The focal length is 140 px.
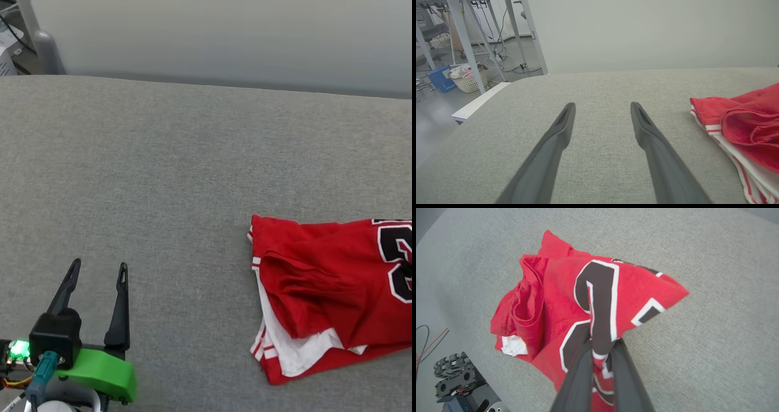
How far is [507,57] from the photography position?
6.433 feet

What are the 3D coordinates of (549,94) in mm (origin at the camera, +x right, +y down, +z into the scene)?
(-124, -6, 352)

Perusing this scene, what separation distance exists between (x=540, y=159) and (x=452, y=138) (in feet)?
1.16

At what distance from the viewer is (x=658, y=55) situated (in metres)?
0.63

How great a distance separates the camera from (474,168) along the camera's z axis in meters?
0.21

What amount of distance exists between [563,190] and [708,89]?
1.175 ft

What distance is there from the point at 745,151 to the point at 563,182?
0.24 m

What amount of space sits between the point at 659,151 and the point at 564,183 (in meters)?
0.16

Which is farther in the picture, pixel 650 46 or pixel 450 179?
pixel 650 46

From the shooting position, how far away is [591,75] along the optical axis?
17.15 inches

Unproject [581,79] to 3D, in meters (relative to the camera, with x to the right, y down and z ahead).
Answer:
(-0.049, -0.054, 0.414)

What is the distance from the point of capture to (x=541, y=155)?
6.3cm

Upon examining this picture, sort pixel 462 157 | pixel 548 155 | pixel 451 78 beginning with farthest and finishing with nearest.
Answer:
pixel 451 78
pixel 462 157
pixel 548 155

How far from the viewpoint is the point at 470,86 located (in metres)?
1.16

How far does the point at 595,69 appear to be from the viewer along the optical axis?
27.80 inches

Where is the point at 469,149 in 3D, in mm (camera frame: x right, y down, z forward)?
(-231, 95, 237)

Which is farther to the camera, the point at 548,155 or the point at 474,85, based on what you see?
the point at 474,85

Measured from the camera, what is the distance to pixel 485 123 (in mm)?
290

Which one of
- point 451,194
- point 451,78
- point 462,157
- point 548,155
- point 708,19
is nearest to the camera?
point 548,155

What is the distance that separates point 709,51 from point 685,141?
1.929 feet

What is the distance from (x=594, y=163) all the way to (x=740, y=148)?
0.19 metres

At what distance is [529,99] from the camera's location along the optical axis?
1.131 ft

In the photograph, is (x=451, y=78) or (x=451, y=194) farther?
(x=451, y=78)
